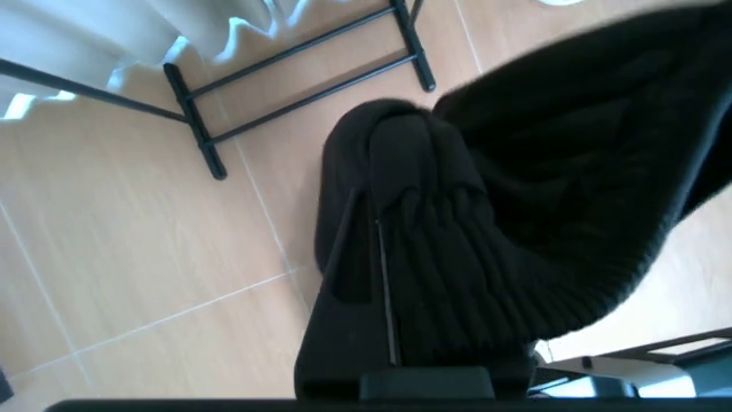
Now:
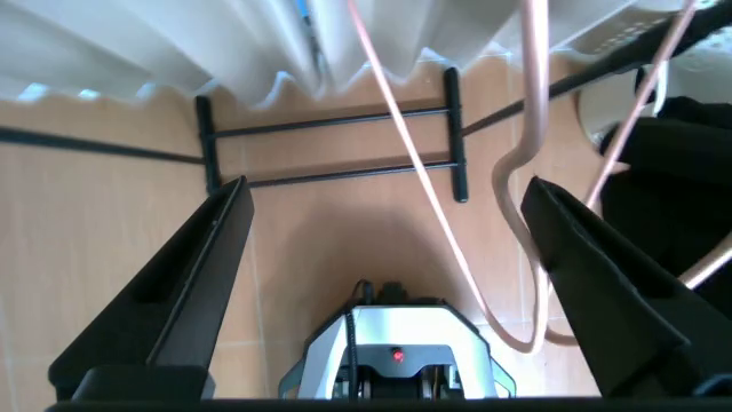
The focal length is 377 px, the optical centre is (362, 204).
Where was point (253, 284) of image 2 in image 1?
[266, 221]
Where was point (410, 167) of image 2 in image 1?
[373, 72]
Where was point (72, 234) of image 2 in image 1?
[94, 223]
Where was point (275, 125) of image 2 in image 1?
[241, 71]
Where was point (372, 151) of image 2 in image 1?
[335, 68]
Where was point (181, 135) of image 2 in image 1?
[161, 106]
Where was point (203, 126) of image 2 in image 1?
[178, 91]
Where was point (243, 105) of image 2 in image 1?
[208, 61]
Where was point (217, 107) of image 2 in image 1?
[186, 70]
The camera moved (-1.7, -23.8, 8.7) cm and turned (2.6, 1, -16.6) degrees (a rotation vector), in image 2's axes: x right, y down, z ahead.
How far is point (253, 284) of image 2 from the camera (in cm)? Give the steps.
In image 1: (266, 221)
Lens distortion: small
Corrected for the turn = (266, 221) rotated by (-2.6, -1, 16.6) degrees = (256, 209)
Shift in y = 209 - 284 = -75 px
Pixels from centre = 209 - 204 = 5 px
Depth = (focal length · move down - pixels from centre · move ahead) / shift = (377 · (-23.8) - 5 · 8.7) / (-75) = (-8972.6 - 43.5) / (-75) = -9016.1 / (-75) = 120.2 cm
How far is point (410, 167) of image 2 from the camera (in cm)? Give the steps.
In image 1: (373, 72)
Lens distortion: small
Corrected for the turn = (373, 72) rotated by (-2.6, -1, 16.6) degrees = (401, 98)
Shift in y = 98 - 167 = -69 px
Pixels from centre = 98 - 204 = -106 px
Depth = (focal length · move down - pixels from centre · move ahead) / shift = (377 · (-23.8) - (-106) · 8.7) / (-69) = (-8972.6 - (-922.2)) / (-69) = -8050.4 / (-69) = 116.7 cm
